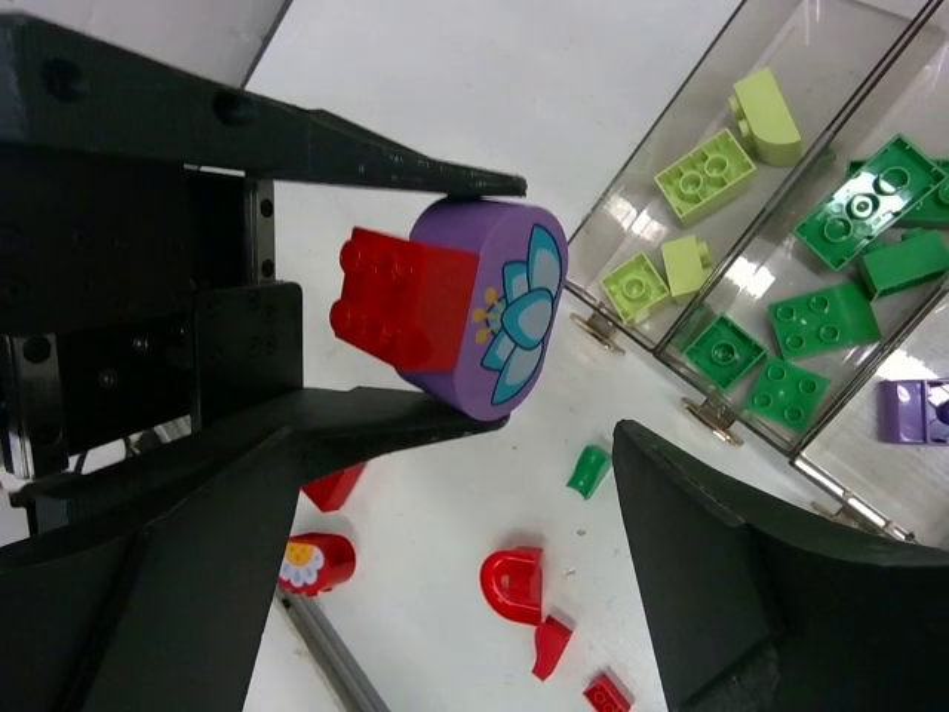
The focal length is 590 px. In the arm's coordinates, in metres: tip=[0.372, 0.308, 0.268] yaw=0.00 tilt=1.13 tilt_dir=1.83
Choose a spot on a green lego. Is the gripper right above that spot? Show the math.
Green lego: at (709, 177)
Spot straight below the gripper: (656, 455)
Offset right in the image ~ 0.047 m
Offset up in the image ~ 0.156 m
Image right, in the arm's axes = (cos(yaw), sin(yaw)) = (cos(0.00), sin(0.00)) = (1.000, 0.000)
Image up, in the arm's axes = (-sin(yaw), cos(yaw)) = (0.000, 1.000)
Move = offset right * image right + offset up * image up = 0.047 * (1.000, 0.000) + 0.156 * (0.000, 1.000) = (0.047, 0.156) m
New position = tip + move = (0.372, 0.308) + (0.047, 0.156) = (0.419, 0.464) m
Length of the move = sqrt(0.047**2 + 0.156**2) = 0.163 m
Lined up (within 0.02 m)? 0.163 >= 0.02, so no
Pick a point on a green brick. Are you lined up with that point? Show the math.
Green brick: at (897, 177)
Spot straight below the gripper: (656, 455)
Offset right in the image ~ 0.134 m
Offset up in the image ~ 0.132 m
Image right, in the arm's axes = (cos(yaw), sin(yaw)) = (cos(0.00), sin(0.00)) = (1.000, 0.000)
Image up, in the arm's axes = (-sin(yaw), cos(yaw)) = (0.000, 1.000)
Move = offset right * image right + offset up * image up = 0.134 * (1.000, 0.000) + 0.132 * (0.000, 1.000) = (0.134, 0.132) m
New position = tip + move = (0.372, 0.308) + (0.134, 0.132) = (0.506, 0.440) m
Length of the move = sqrt(0.134**2 + 0.132**2) = 0.188 m
Lined up (within 0.02 m)? 0.188 >= 0.02, so no
